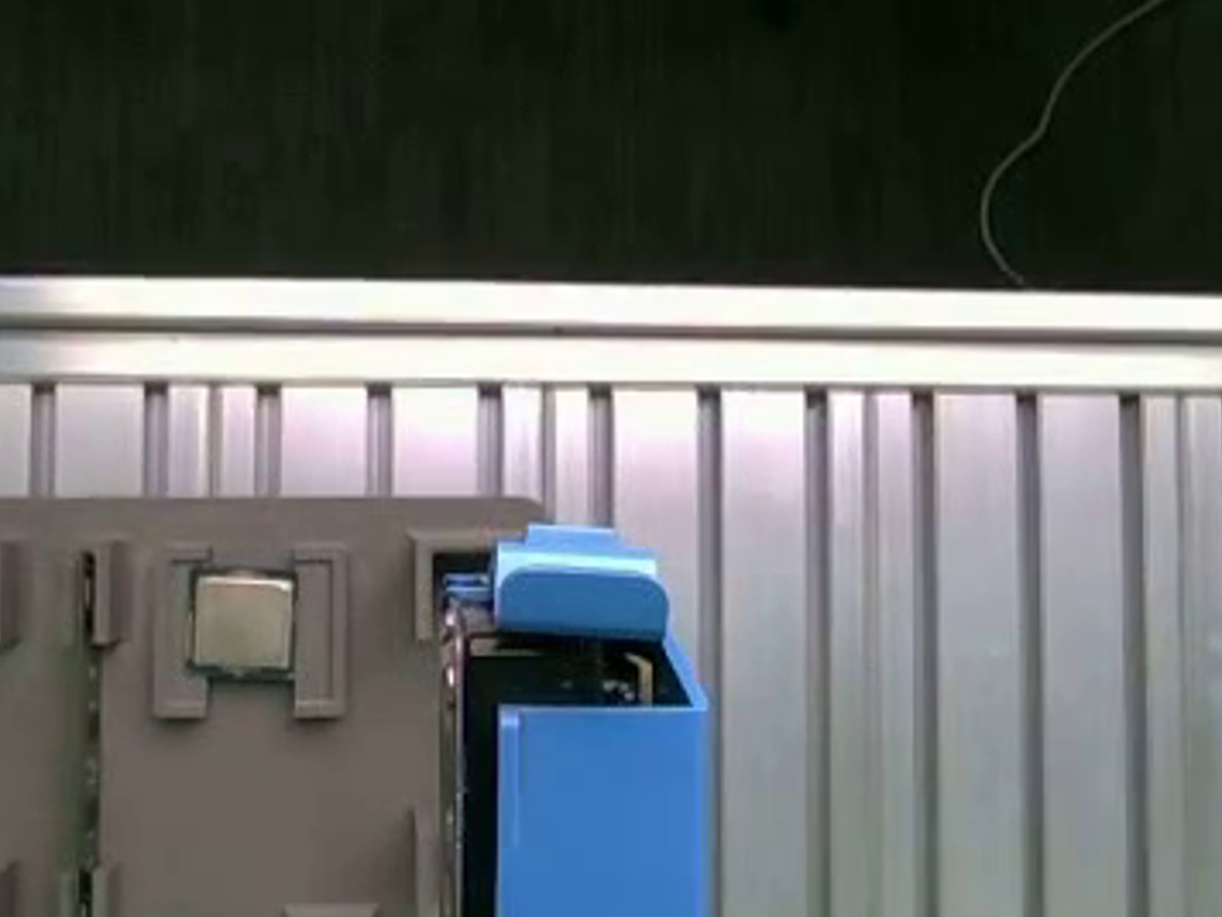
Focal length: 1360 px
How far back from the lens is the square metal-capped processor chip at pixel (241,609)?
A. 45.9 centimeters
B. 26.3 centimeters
A

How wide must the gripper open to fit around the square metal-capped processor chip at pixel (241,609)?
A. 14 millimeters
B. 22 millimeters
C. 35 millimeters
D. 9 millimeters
C

